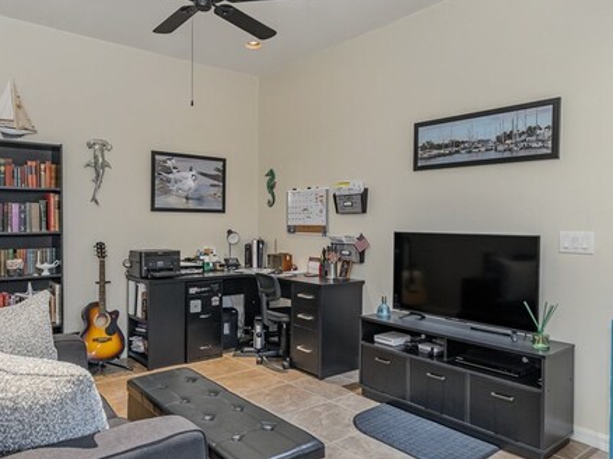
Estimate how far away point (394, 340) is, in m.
3.416
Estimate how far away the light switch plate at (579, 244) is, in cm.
278.9
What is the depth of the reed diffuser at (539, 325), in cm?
278.3
